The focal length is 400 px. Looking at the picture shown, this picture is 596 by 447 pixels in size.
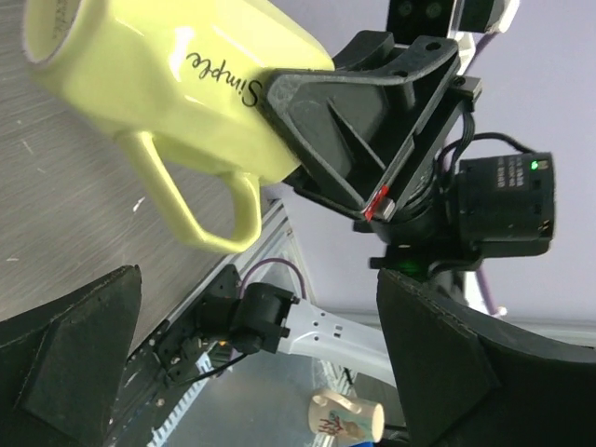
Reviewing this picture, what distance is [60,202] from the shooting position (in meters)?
0.412

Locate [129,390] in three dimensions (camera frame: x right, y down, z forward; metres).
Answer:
(-0.206, 0.205, 0.474)

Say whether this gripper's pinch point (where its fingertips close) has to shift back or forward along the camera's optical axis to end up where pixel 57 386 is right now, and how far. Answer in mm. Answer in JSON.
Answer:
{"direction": "back", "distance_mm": 63}

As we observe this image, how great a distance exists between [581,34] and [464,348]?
0.597 m

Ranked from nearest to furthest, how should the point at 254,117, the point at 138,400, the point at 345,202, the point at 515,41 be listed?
the point at 254,117 < the point at 345,202 < the point at 138,400 < the point at 515,41

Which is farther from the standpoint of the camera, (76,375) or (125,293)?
(125,293)

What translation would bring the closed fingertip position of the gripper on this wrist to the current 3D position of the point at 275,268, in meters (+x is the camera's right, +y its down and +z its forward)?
(-0.031, 0.070, 0.644)

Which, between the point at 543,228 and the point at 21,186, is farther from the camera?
the point at 21,186

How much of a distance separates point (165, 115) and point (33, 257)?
33.7cm

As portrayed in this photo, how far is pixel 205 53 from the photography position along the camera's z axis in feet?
0.439

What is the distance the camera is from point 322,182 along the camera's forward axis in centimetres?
19.1

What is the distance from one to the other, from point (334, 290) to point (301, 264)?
0.093m

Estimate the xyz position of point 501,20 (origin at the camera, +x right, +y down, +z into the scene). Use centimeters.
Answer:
(11.7, -11.8, 24.2)

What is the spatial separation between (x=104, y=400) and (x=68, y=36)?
0.107 meters

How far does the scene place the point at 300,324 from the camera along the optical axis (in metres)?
0.512

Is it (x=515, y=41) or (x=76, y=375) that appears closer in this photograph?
(x=76, y=375)

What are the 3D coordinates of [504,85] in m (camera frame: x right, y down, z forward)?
(0.285, -0.193, 0.583)

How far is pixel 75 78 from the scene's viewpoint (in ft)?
0.390

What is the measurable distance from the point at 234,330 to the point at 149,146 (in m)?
0.408

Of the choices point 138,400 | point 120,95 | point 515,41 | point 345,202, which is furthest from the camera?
point 515,41

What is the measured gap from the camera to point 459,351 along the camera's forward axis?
8.9cm

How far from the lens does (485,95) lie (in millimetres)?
596

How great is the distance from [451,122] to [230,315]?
41.1cm

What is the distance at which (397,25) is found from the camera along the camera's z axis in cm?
25.7

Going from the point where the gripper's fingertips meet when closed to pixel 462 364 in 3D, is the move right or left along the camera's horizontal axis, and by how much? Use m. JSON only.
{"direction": "right", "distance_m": 0.050}

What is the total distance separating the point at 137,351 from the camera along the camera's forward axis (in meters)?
0.489

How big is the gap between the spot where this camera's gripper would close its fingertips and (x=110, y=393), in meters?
0.062
